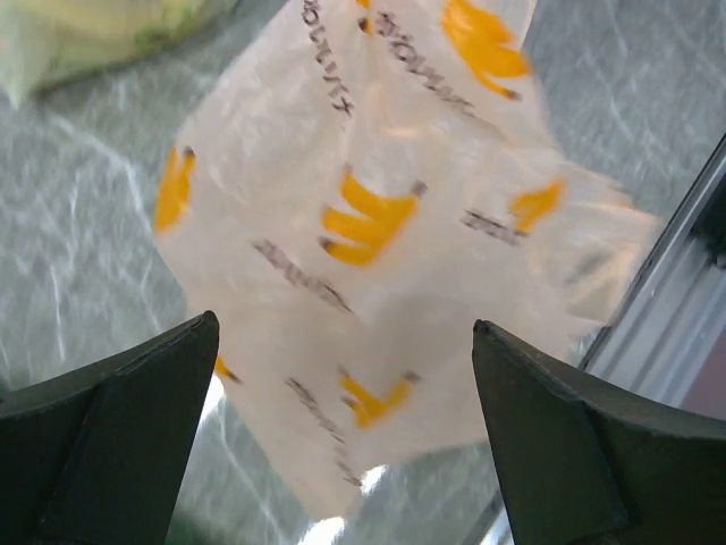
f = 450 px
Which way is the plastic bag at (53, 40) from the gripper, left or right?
For the plastic bag at (53, 40), it's left.
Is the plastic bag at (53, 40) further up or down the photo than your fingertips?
In the photo, the plastic bag at (53, 40) appears further up.
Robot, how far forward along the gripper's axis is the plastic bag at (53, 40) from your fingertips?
About 27.5 cm along the axis.
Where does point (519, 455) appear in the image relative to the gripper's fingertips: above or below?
Point (519, 455) appears below the gripper's fingertips in the image.
